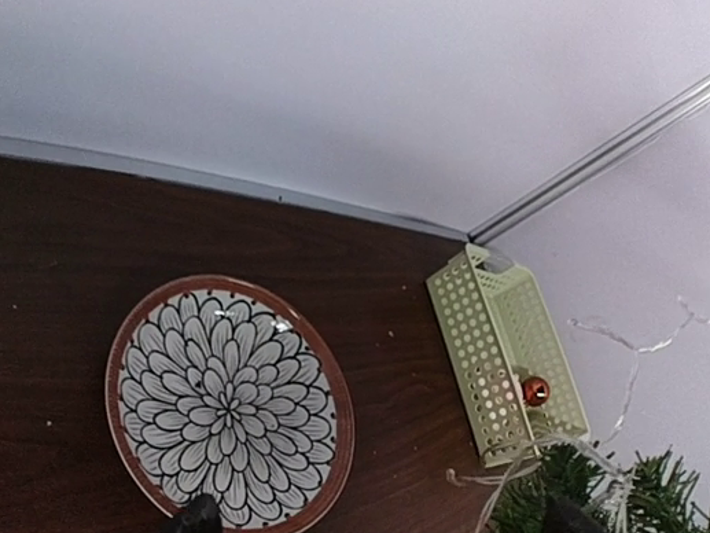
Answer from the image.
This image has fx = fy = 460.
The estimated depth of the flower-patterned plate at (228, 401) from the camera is 33.8 cm.
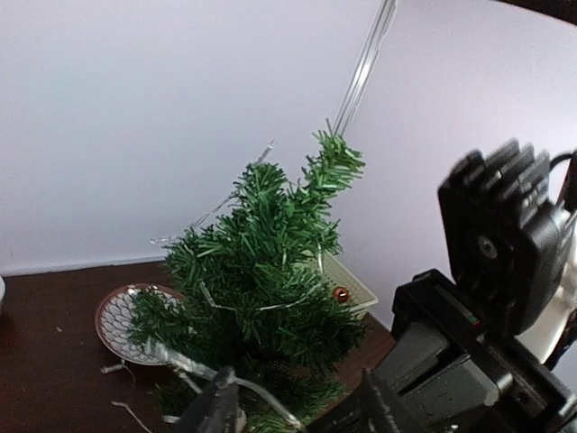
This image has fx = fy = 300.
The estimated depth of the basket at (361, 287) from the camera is 79.0 cm.
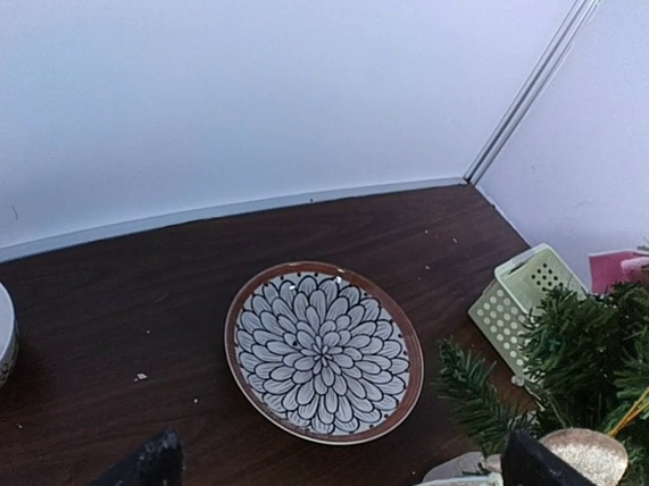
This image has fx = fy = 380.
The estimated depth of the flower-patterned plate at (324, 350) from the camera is 38.4 cm.
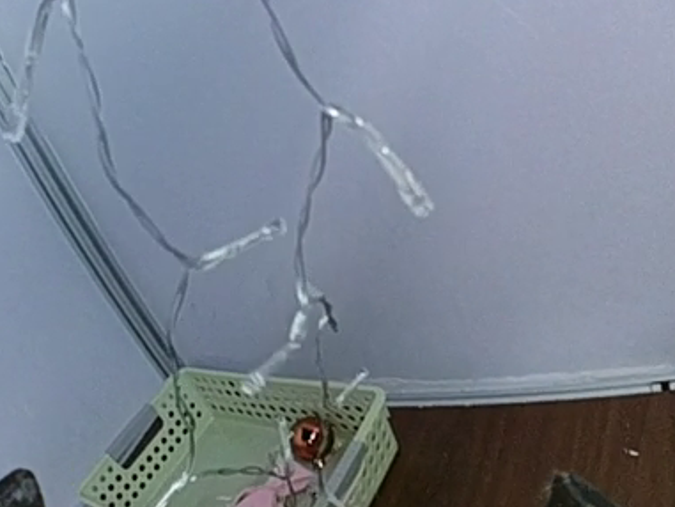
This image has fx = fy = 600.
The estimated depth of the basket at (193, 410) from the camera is 70.3 cm.
